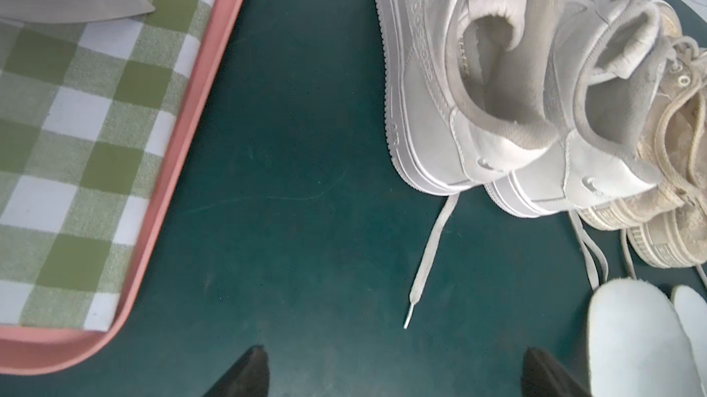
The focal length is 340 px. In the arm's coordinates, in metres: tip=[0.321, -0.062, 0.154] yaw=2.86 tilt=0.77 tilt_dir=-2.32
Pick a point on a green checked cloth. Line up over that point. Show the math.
Green checked cloth: pixel (50, 104)
Where the gripper would land: (313, 305)
Offset right in the picture ≈ -0.143 m
Offset up in the picture ≈ 0.104 m
Picture right, in the arm's axes = (cos(yaw), sin(yaw)) = (cos(2.86), sin(2.86)) = (-0.961, 0.278)
Picture up, in the arm's axes = (-sin(yaw), cos(yaw)) = (-0.278, -0.961)
Move = offset right × picture right + offset up × picture up = -0.143 × (-0.961, 0.278) + 0.104 × (-0.278, -0.961) = (0.109, -0.140) m
Target = tip + move = (0.321, -0.062) + (0.109, -0.140) = (0.430, -0.202) m
Distance to move = √(0.109² + (-0.140)²) = 0.177 m
Lined up before the move (within 0.02 m)? 0.177 ≥ 0.02, so no
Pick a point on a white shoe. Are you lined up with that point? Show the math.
White shoe: pixel (568, 180)
Where the gripper would land: (313, 305)
Offset right in the picture ≈ 0.145 m
Offset up in the picture ≈ 0.073 m
Picture right, in the arm's axes = (cos(yaw), sin(yaw)) = (cos(2.86), sin(2.86)) = (-0.961, 0.278)
Picture up, in the arm's axes = (-sin(yaw), cos(yaw)) = (-0.278, -0.961)
Move = offset right × picture right + offset up × picture up = 0.145 × (-0.961, 0.278) + 0.073 × (-0.278, -0.961) = (-0.160, -0.030) m
Target = tip + move = (0.321, -0.062) + (-0.160, -0.030) = (0.161, -0.092) m
Distance to move = √((-0.160)² + (-0.030)²) = 0.163 m
Lined up (within 0.02 m)? 0.163 ≥ 0.02, so no
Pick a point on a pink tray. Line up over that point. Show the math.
Pink tray: pixel (3, 349)
Where the gripper would land: (313, 305)
Offset right in the picture ≈ -0.144 m
Offset up in the picture ≈ -0.009 m
Picture right, in the arm's axes = (cos(yaw), sin(yaw)) = (cos(2.86), sin(2.86)) = (-0.961, 0.278)
Picture up, in the arm's axes = (-sin(yaw), cos(yaw)) = (-0.278, -0.961)
Move = offset right × picture right + offset up × picture up = -0.144 × (-0.961, 0.278) + (-0.009) × (-0.278, -0.961) = (0.141, -0.031) m
Target = tip + move = (0.321, -0.062) + (0.141, -0.031) = (0.462, -0.093) m
Distance to move = √(0.141² + (-0.031)²) = 0.144 m
Lined up before the move (within 0.02 m)? 0.144 ≥ 0.02, so no
